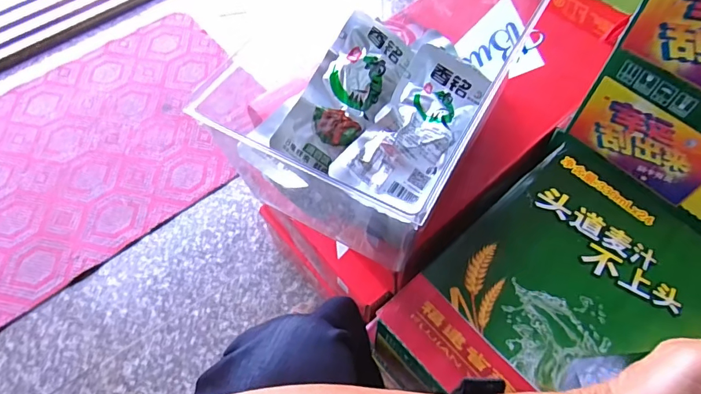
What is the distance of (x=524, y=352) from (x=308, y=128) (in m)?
0.253

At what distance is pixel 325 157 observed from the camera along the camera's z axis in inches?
14.70

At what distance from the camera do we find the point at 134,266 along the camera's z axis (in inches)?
31.03

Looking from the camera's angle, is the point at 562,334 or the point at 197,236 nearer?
the point at 562,334

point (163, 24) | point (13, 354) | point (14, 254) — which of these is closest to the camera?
point (13, 354)

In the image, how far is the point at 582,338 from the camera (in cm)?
36.0

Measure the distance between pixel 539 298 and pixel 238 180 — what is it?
63.0 cm

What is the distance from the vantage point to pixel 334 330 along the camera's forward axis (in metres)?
0.291

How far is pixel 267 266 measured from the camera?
30.69 inches

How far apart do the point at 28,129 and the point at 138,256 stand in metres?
0.428

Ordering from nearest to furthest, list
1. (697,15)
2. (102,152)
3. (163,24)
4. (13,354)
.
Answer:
(697,15) < (13,354) < (102,152) < (163,24)

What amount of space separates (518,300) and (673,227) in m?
0.162

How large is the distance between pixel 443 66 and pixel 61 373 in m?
0.727

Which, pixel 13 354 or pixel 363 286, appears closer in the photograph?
pixel 363 286

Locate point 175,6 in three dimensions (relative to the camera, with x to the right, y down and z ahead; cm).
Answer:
(-45.6, -49.6, 114.9)

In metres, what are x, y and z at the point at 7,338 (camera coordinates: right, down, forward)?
(-0.553, 0.228, 0.728)

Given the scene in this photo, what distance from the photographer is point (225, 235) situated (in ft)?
2.671

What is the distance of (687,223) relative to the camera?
0.396 m

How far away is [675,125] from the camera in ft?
1.189

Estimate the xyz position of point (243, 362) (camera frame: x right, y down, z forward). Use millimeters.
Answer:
(-63, 98, 265)

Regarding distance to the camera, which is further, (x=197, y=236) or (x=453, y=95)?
(x=197, y=236)

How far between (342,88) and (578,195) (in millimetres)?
248

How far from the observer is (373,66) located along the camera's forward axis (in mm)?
405
